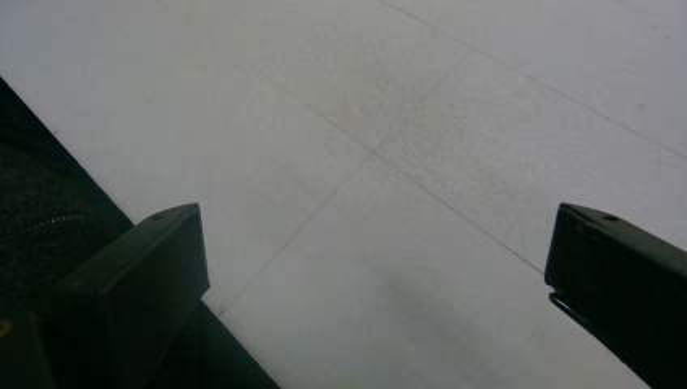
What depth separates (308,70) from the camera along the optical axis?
0.212 metres

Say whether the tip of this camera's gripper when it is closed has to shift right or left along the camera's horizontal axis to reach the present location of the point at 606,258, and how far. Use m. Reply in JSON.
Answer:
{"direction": "right", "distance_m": 0.049}

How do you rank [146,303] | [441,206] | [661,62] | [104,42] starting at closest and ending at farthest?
[146,303], [441,206], [661,62], [104,42]

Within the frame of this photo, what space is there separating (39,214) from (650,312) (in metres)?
0.226

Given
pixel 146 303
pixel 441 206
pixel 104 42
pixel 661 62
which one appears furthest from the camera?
pixel 104 42

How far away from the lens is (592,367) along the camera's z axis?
0.140 metres

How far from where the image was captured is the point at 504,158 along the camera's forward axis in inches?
7.06

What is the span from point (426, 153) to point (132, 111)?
0.175m

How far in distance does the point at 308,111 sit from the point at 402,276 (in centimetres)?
10.5

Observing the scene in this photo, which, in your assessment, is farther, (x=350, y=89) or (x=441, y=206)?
(x=350, y=89)

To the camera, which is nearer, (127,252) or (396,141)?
(127,252)

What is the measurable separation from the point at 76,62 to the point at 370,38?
7.56 inches

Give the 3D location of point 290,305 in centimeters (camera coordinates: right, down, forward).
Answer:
(-2.4, 5.1, 16.0)

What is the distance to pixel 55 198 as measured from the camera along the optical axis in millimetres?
178

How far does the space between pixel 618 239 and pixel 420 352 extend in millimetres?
97

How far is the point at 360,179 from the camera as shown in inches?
7.14

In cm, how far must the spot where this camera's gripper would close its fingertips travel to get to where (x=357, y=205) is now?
6.4

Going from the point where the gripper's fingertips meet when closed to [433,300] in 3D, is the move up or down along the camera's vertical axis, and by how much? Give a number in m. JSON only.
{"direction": "down", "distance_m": 0.041}

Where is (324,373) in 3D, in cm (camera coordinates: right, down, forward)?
(-0.8, 7.6, 14.8)

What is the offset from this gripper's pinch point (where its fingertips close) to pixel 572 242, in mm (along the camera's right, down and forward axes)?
(48, 5, -26)

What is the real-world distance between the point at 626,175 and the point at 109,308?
0.211m

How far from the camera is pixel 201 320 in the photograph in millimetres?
159

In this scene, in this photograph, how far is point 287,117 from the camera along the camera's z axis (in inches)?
7.87

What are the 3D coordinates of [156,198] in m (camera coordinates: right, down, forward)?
(-0.099, 0.002, 0.186)

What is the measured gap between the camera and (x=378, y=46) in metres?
0.215

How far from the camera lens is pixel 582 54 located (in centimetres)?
20.1
